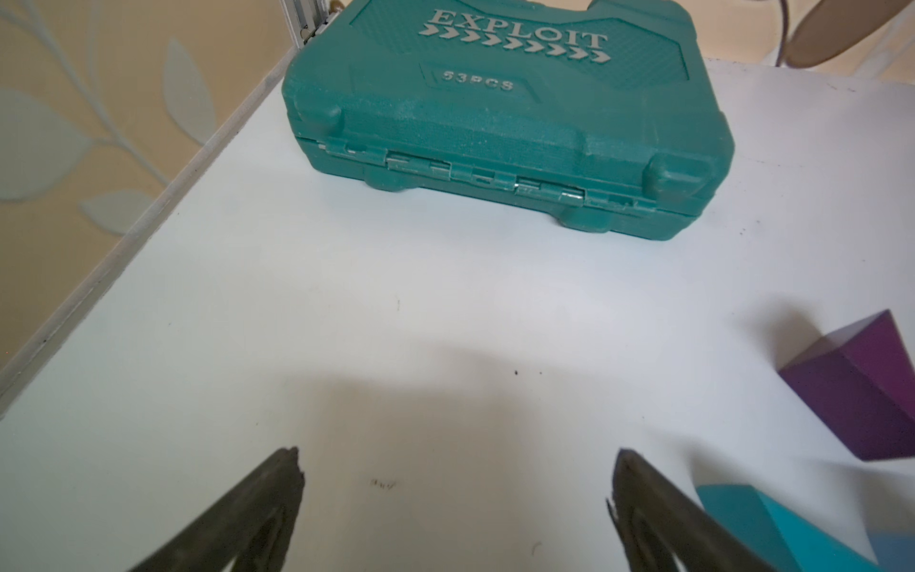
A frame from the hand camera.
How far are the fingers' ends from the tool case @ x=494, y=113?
roughly 0.148m
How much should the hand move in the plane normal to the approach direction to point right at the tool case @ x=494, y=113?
0.019m to the right, 0.088m up
